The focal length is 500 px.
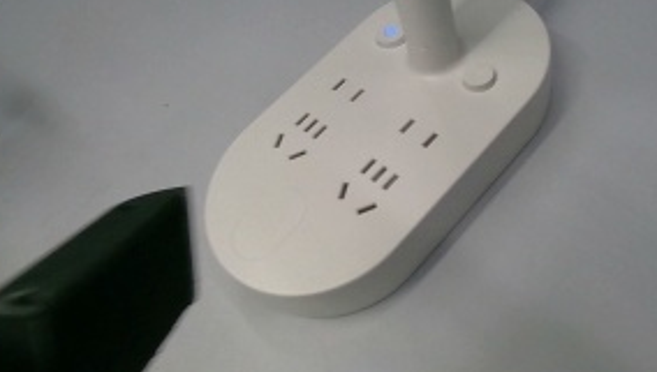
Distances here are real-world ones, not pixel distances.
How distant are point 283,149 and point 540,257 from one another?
118 millimetres

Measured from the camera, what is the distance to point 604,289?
17.7 cm

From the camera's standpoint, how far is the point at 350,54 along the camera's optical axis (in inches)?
9.52

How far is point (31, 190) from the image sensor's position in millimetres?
322

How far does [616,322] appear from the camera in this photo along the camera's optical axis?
0.171m

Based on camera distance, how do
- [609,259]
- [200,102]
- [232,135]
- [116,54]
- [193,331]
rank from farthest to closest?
1. [116,54]
2. [200,102]
3. [232,135]
4. [193,331]
5. [609,259]

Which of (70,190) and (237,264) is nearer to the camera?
(237,264)

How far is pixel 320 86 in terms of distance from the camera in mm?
238

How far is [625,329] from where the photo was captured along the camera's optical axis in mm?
169

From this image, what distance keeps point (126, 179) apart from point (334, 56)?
142mm

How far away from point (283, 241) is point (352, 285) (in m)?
0.034

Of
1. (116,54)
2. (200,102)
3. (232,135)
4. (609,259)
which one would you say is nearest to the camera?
(609,259)

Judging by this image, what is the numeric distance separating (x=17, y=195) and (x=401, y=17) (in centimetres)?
26.1

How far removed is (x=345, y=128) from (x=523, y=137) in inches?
3.04

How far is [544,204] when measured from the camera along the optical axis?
0.202 meters

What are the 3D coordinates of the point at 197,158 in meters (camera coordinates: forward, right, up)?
(0.287, -0.071, 0.016)

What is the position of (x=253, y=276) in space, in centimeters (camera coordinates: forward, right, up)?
(20.0, -2.8, -3.5)

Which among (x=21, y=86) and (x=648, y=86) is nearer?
(x=648, y=86)

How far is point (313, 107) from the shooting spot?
0.233m

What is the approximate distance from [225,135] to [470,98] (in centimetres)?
14.3

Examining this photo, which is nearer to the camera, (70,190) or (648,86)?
(648,86)

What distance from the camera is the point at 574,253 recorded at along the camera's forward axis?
188mm

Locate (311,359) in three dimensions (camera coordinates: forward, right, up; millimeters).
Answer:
(207, -6, -70)
